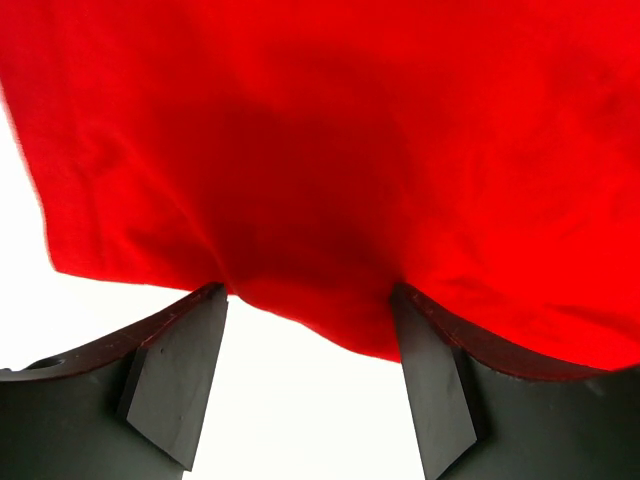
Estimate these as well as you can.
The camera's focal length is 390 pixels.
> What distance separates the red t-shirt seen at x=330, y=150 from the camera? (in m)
Estimated at 0.121 m.
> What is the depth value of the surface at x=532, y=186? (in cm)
It's about 12.5 cm away.
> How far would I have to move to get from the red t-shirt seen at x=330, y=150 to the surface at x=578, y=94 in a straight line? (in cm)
My estimate is 7.3 cm.
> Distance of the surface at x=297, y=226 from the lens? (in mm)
It's 135 mm away.
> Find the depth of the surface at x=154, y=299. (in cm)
It's 18.0 cm away.
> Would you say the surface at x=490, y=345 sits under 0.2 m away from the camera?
yep
